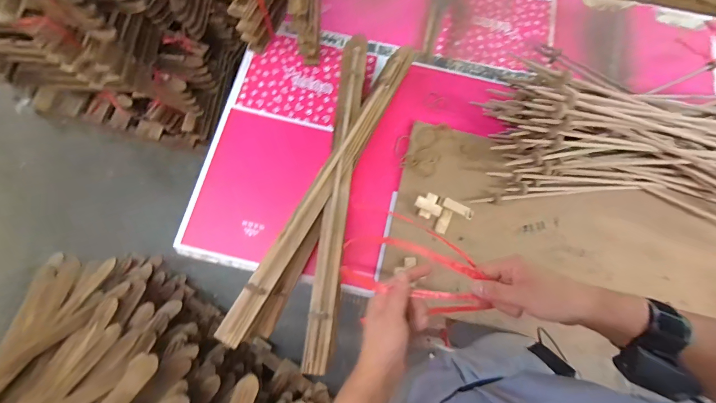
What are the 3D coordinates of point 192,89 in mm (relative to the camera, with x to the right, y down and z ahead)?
(-590, -399, 1115)

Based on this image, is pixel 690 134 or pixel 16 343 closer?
pixel 690 134

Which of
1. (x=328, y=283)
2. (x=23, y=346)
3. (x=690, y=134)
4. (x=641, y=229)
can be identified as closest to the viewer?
(x=328, y=283)

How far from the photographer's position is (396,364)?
1.235 feet

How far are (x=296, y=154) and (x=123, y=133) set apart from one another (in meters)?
0.954

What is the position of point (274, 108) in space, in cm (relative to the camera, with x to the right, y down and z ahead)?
(-23.6, -26.3, 88.4)

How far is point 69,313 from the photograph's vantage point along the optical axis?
90.6 centimetres

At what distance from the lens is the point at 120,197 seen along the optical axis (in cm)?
129.7

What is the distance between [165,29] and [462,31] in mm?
965

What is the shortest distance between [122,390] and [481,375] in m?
0.803

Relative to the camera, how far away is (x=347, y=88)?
0.727 m

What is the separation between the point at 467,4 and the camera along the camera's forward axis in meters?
0.950

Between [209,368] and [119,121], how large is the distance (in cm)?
115.2

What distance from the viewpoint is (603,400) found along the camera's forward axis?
0.312 m

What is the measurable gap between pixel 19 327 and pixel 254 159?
0.853 meters

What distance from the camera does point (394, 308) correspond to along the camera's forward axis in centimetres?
39.5

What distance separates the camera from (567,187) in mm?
818

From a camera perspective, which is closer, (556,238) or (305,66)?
(556,238)

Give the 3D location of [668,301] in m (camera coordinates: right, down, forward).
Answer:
(0.762, 0.245, 0.768)

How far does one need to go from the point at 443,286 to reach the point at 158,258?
43.32 inches

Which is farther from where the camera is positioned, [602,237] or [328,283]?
[602,237]

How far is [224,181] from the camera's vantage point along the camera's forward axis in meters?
0.887

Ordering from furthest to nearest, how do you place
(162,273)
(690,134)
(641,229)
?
1. (162,273)
2. (641,229)
3. (690,134)
